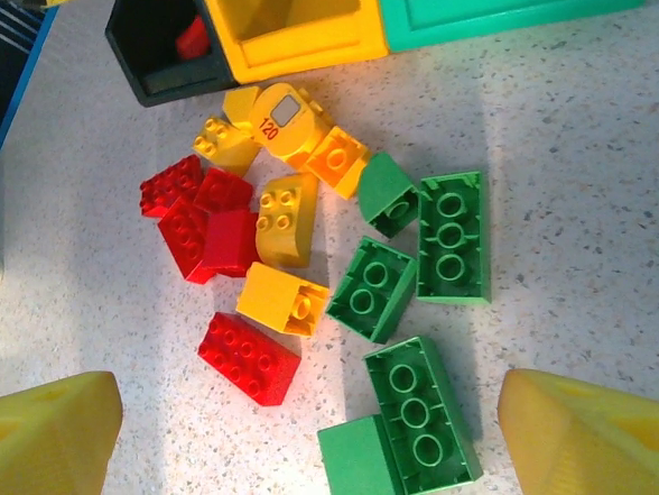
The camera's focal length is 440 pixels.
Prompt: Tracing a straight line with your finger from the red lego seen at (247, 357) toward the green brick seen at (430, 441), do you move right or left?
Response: right

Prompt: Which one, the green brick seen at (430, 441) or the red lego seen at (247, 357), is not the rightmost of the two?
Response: the red lego

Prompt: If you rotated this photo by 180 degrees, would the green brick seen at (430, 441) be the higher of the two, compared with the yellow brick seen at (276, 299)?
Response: yes

